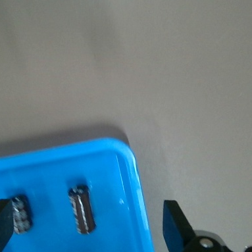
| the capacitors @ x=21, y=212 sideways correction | 4.0 inches to the left |
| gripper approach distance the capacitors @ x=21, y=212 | 7.0 inches |
